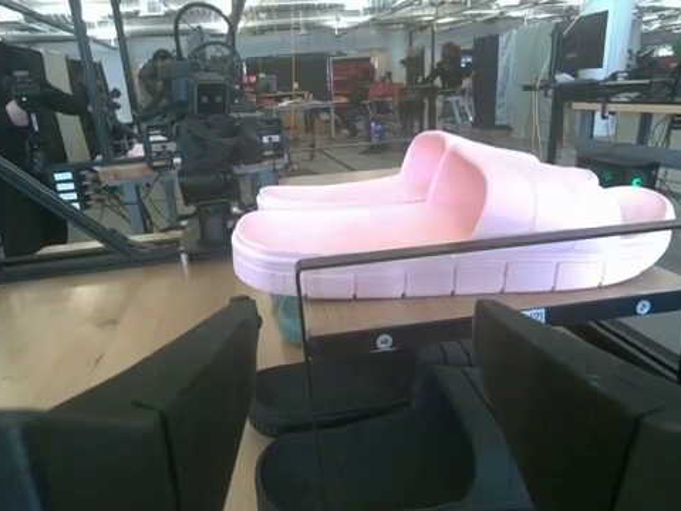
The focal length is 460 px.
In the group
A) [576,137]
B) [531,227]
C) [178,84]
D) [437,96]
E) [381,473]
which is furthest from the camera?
[437,96]

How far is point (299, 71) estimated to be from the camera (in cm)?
349.9

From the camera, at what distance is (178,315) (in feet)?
1.867

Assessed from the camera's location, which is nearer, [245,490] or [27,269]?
[245,490]

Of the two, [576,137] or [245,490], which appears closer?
[245,490]

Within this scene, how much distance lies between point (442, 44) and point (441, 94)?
0.365 metres

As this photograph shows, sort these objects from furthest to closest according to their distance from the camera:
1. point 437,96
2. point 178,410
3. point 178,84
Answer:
point 437,96 → point 178,84 → point 178,410

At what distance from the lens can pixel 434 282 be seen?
0.225 m

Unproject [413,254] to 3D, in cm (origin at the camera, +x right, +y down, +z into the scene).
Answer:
(3.3, -0.1, 21.4)

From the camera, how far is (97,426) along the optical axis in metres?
0.047

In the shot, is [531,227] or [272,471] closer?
[531,227]

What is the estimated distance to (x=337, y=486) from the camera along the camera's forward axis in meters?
0.278

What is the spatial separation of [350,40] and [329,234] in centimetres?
362.9

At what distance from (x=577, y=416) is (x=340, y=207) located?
0.895 feet

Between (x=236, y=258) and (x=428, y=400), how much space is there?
7.56 inches

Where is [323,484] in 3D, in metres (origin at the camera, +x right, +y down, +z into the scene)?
(-0.010, 0.135, 0.271)

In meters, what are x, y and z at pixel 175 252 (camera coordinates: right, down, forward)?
(-0.266, -0.005, 0.735)

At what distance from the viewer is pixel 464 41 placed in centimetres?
354.5

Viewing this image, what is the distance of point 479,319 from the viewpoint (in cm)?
10.4

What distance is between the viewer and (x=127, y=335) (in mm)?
529

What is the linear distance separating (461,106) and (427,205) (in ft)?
11.943

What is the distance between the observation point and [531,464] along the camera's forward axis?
0.272 feet

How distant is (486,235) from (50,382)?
0.444m
